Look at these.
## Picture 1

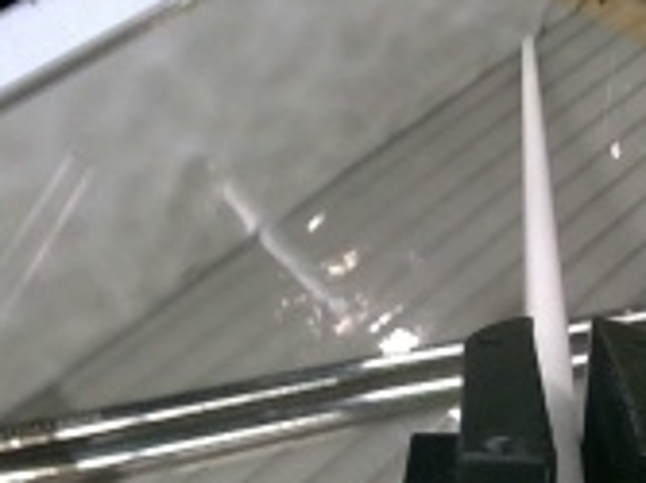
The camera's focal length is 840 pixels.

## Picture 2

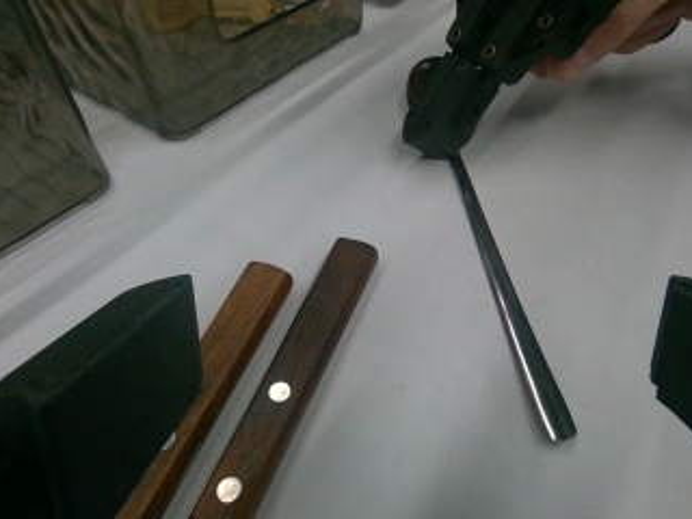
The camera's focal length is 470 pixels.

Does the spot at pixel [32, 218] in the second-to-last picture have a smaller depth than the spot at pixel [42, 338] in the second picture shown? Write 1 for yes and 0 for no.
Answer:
0
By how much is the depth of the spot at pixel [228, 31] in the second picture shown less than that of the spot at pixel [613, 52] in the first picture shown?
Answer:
0.056m
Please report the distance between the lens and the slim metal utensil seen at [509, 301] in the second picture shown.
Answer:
0.162m
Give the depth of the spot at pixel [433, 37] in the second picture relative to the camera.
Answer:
0.288m
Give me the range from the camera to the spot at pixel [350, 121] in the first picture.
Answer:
0.243m
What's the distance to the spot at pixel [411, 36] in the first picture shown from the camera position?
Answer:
0.240m
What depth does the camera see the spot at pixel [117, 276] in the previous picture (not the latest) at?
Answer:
0.224m
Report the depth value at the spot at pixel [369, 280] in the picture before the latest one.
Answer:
0.227m
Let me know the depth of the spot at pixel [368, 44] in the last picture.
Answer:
0.281m
